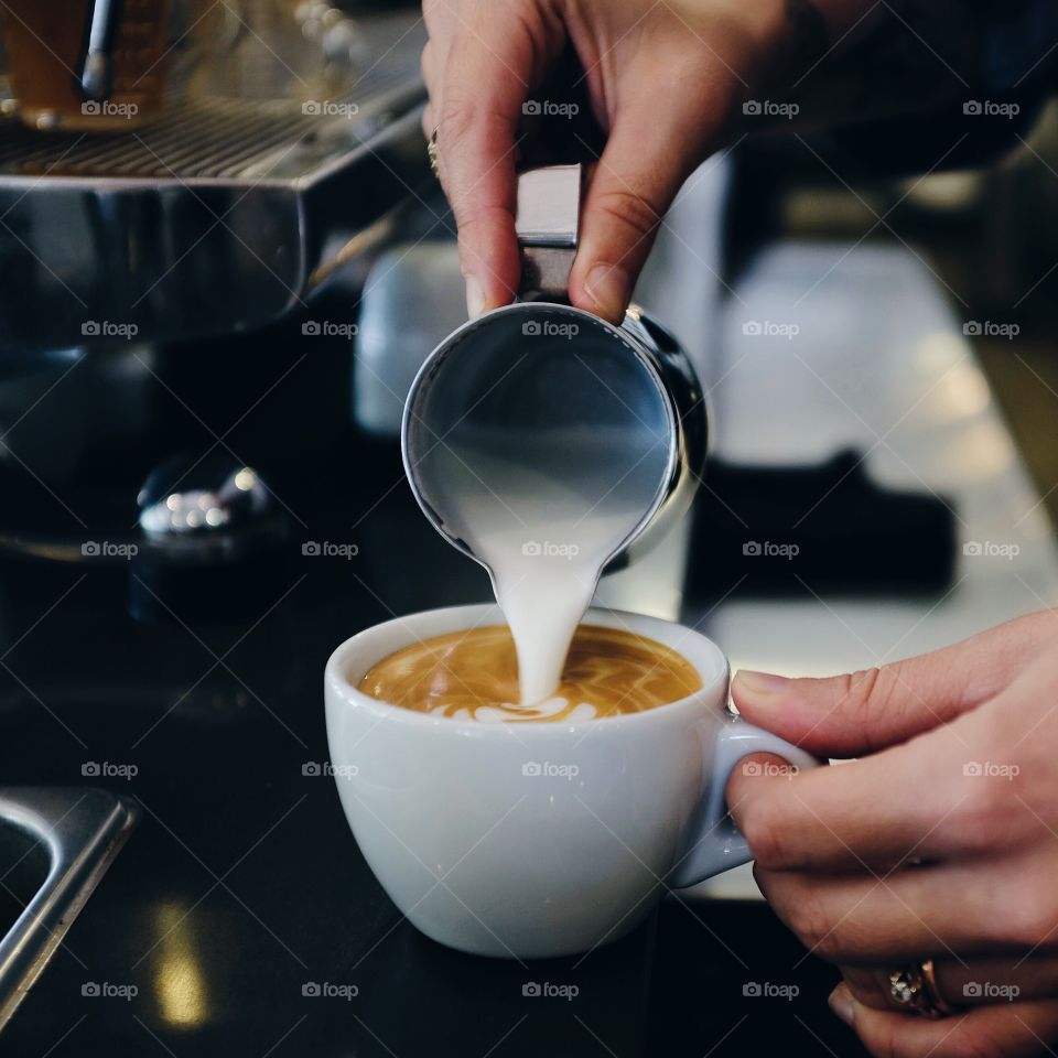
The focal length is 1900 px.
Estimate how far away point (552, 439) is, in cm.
52.5
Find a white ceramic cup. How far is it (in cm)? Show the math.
Location: (536, 800)
Edges: (341, 794), (813, 764)
Size in the image = √((813 − 341)² + (794 − 764)²) = 473 px
Real size ≈ 10.9 cm
Distance from the camera = focal length × real size / size in the image = 1900 × 10.9 / 473 = 43.8 cm
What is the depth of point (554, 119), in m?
0.59
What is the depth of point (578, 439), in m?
0.52
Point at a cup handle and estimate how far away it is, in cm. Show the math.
Location: (712, 810)
Edges: (686, 885), (760, 729)
Size in the image = √((760 − 686)² + (885 − 729)²) = 173 px
Real size ≈ 4.2 cm
Distance from the camera = focal length × real size / size in the image = 1900 × 4.2 / 173 = 46.1 cm
